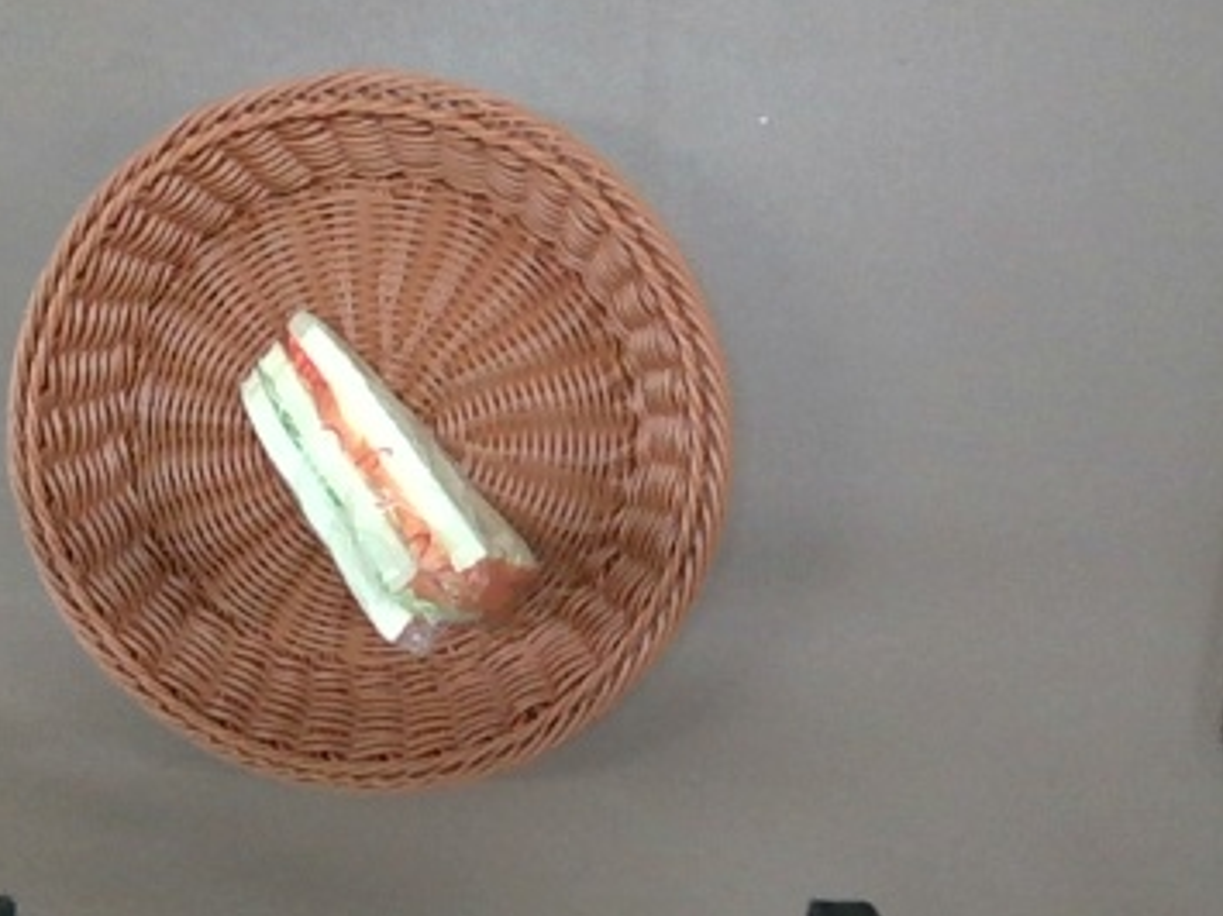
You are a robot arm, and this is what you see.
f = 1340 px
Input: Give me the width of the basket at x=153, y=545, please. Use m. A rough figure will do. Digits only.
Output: 0.29
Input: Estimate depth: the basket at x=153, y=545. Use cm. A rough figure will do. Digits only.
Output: 59
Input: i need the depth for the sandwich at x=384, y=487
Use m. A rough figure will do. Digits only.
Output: 0.50
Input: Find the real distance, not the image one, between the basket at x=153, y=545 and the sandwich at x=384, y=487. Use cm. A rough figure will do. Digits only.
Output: 15
